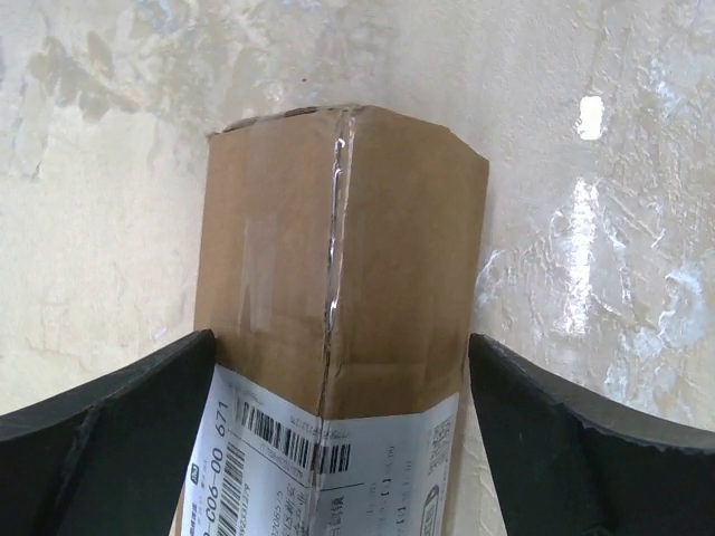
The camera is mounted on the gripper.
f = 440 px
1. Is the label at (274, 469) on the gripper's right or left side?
I'm going with left.
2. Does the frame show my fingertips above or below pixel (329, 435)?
The fingertips appear above pixel (329, 435) in the frame.
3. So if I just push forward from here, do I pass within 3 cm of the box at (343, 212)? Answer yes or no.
no
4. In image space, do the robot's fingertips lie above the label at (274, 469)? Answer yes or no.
Yes.
